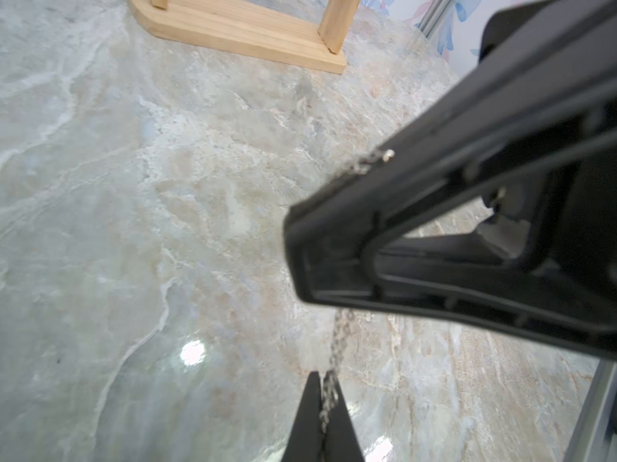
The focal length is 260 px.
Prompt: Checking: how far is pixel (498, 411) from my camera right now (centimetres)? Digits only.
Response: 19.3

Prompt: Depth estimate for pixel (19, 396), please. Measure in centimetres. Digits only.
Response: 11.2

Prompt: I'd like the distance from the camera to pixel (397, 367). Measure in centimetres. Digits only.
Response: 17.9

